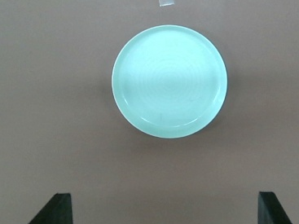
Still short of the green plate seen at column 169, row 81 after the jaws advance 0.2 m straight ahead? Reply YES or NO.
YES
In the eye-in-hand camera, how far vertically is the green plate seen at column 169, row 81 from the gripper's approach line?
Up by 0.028 m
